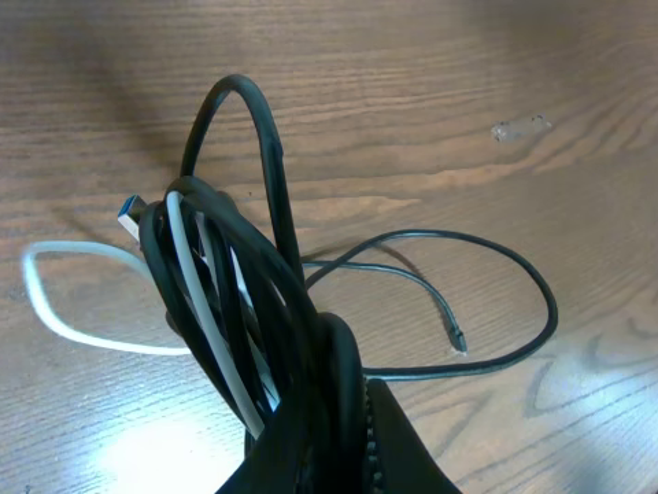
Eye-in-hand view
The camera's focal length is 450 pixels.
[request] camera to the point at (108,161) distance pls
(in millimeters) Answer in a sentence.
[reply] The point at (108,161) is at a depth of 277 mm.
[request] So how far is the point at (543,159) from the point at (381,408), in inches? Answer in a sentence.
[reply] In the real scene, the point at (543,159) and the point at (381,408) are separated by 16.9 in, point to point.
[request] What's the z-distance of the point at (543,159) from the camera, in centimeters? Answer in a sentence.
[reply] The distance between the lens and the point at (543,159) is 43.6 cm.
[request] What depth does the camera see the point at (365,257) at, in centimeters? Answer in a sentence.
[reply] In camera coordinates, the point at (365,257) has a depth of 34.8 cm.
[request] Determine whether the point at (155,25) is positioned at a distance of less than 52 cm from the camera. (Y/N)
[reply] Y
